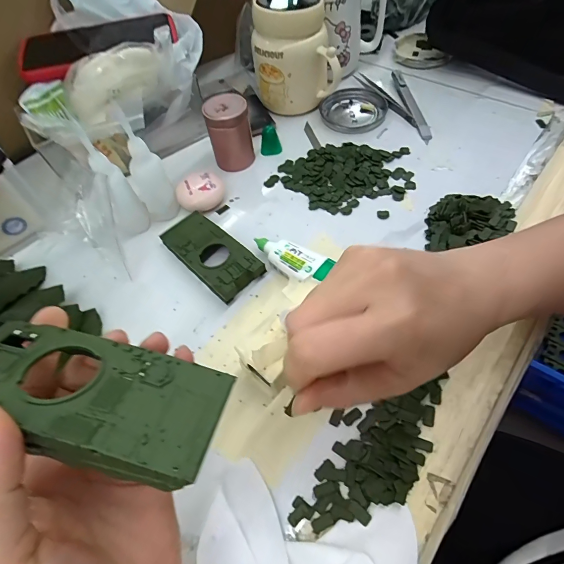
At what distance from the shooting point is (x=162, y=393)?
138 mm

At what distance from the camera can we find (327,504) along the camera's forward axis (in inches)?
8.79

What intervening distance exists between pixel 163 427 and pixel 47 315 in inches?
3.72

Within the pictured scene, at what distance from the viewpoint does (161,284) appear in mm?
324

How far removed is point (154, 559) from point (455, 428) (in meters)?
0.193

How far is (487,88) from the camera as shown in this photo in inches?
17.22

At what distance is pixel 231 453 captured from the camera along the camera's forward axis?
24.3 centimetres

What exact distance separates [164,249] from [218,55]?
36.0 cm

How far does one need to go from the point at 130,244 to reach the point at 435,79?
427 mm

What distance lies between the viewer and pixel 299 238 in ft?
1.115

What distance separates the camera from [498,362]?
26.0 cm

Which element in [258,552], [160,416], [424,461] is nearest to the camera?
[160,416]

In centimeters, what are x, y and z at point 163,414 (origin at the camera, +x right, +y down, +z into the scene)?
(-4.4, 4.9, 13.2)

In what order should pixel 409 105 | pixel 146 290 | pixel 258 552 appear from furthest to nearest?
pixel 409 105 → pixel 146 290 → pixel 258 552

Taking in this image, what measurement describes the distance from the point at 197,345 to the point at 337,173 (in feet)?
0.737

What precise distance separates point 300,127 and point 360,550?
0.409 metres

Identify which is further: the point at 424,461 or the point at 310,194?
the point at 310,194

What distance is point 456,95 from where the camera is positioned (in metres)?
0.435

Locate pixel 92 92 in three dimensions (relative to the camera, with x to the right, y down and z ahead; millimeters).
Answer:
(-176, -176, 332)

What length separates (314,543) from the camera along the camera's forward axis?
0.687 feet

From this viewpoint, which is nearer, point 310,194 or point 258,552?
point 258,552

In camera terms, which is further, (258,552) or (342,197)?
(342,197)

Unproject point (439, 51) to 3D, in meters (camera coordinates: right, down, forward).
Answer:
(0.201, -0.295, 0.456)
